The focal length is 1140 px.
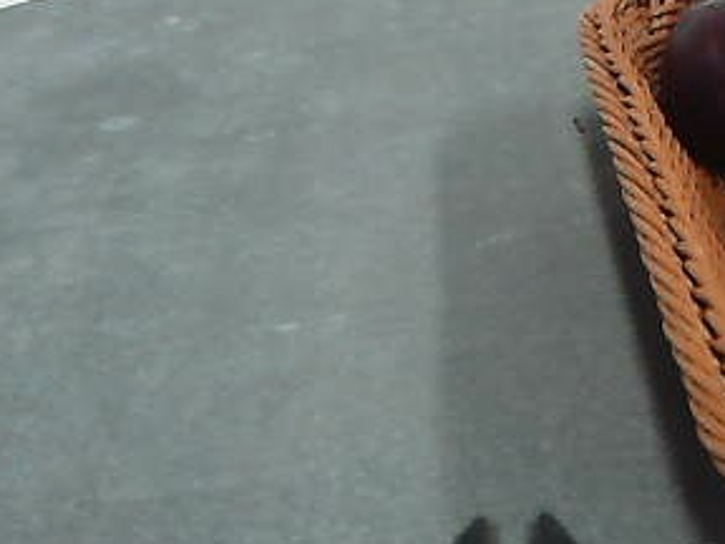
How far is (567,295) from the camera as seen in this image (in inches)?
14.49

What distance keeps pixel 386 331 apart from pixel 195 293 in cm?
7.7

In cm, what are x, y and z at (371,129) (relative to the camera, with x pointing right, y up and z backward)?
(0.4, 6.2, -50.2)

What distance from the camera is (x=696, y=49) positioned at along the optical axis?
0.38m

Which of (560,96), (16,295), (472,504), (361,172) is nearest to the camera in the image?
(472,504)

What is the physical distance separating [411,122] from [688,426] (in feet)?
0.77

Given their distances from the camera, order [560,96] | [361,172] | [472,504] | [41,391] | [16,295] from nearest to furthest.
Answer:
[472,504] → [41,391] → [16,295] → [361,172] → [560,96]

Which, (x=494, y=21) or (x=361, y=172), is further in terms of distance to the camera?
(x=494, y=21)

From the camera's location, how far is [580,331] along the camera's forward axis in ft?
1.15

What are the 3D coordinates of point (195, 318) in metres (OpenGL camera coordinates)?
(-0.055, -0.016, -0.395)

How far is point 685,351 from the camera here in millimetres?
236

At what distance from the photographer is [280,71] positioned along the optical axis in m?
0.57

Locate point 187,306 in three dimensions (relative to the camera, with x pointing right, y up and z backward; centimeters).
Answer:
(-5.9, -1.2, -40.2)

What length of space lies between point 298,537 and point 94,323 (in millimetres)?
137

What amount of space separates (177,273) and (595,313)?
155 mm

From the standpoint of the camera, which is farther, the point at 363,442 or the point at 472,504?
the point at 363,442

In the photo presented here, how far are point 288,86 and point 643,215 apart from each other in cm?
29.9

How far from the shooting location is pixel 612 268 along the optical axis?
0.38m

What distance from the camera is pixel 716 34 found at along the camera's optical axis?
0.37 metres

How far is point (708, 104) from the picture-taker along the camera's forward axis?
374 millimetres

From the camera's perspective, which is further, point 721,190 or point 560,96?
point 560,96

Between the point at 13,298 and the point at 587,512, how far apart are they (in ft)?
0.77

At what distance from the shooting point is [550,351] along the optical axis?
13.58 inches
